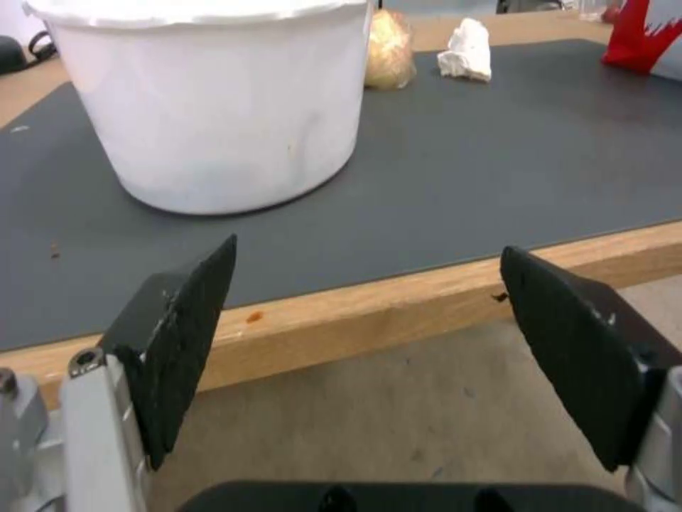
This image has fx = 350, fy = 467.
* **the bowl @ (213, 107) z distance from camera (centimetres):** 17.4
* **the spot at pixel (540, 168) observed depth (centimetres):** 26.0
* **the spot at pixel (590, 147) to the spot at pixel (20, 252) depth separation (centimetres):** 8.5
